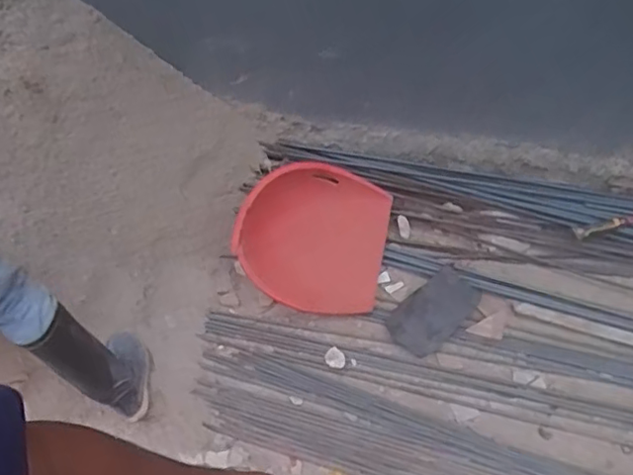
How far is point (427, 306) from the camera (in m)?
1.653
